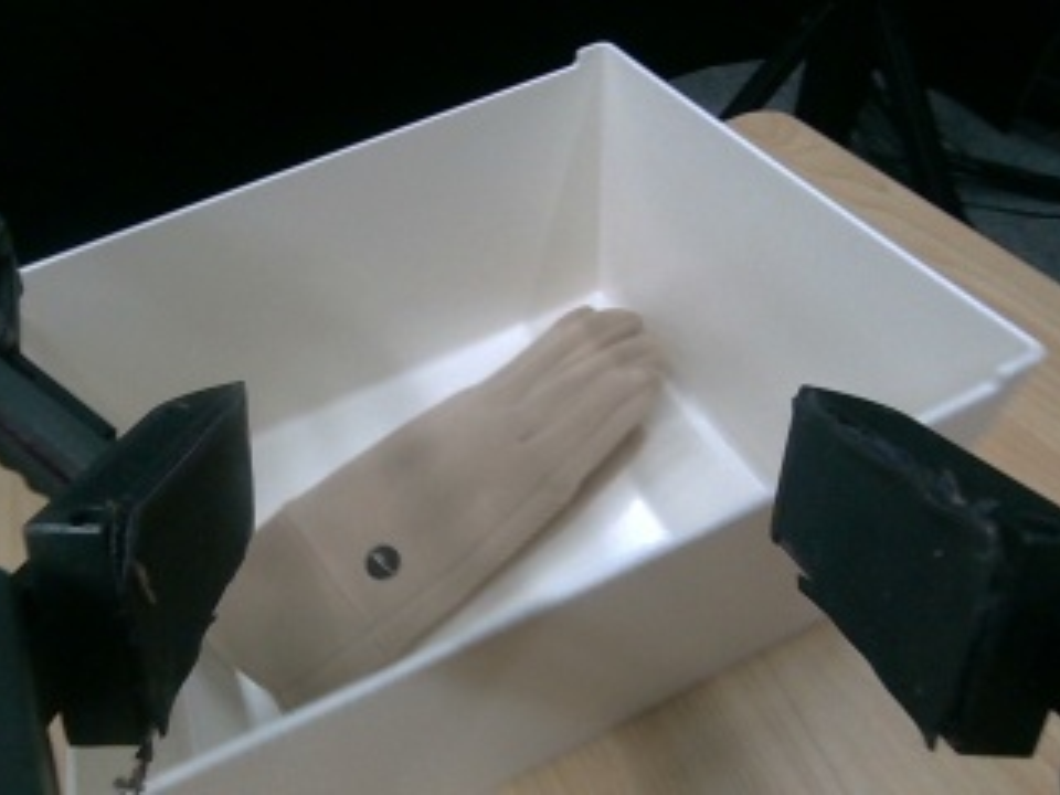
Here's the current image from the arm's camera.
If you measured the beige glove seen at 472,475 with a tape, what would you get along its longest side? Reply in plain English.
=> Looks like 23.4 cm.
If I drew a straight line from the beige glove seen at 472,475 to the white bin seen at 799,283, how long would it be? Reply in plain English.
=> roughly 15.1 cm
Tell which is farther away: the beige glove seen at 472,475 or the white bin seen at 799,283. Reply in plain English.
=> My answer is the beige glove.
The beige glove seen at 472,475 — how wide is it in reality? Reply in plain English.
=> It's about 8.0 cm across.
